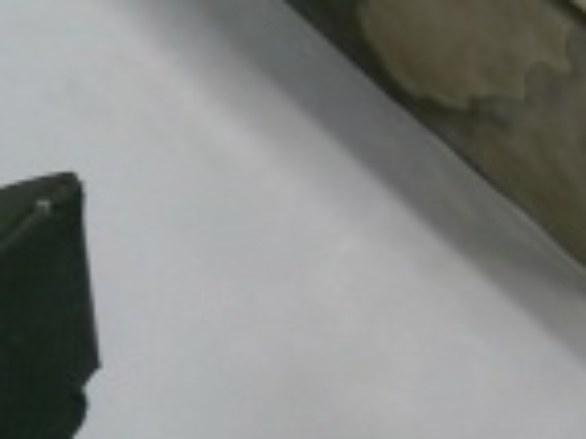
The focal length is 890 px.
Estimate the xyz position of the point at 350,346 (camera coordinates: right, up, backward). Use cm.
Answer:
(1.4, -2.9, -21.0)

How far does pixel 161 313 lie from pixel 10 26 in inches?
3.92

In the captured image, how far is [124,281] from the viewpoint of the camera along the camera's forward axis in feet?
0.726

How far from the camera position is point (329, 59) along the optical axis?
9.77 inches

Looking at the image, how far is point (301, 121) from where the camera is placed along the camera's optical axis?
24.0cm

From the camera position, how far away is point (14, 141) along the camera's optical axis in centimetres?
24.1

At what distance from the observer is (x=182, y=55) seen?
252 millimetres

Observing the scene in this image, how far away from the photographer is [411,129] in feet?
0.776

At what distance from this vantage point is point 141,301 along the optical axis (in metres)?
0.219

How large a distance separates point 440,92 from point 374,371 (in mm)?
69

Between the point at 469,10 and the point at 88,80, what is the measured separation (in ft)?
0.373

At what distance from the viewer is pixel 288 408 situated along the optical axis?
20.5 cm

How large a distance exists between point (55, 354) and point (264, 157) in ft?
0.504

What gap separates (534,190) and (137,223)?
0.098 meters

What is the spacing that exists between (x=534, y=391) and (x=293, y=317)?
0.193 feet

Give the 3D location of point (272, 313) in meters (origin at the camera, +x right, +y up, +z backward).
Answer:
(-0.004, -0.022, -0.216)

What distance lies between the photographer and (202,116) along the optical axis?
242 mm

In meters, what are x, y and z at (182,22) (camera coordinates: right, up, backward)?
(-0.031, 0.056, -0.257)
